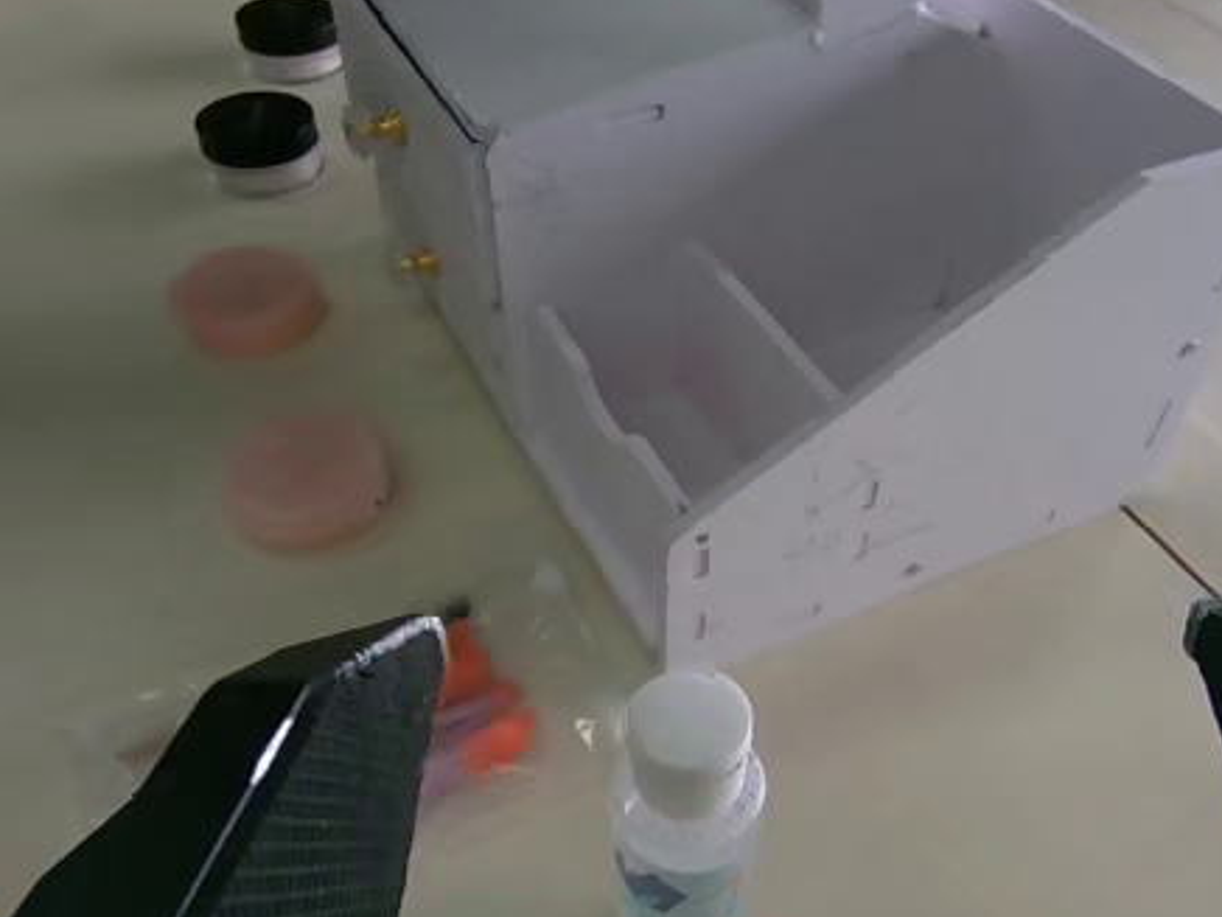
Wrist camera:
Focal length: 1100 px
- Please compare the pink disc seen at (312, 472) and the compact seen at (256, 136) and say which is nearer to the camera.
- the pink disc
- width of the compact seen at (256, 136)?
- 4.9 cm
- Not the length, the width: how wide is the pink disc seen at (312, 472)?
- 5.4 cm
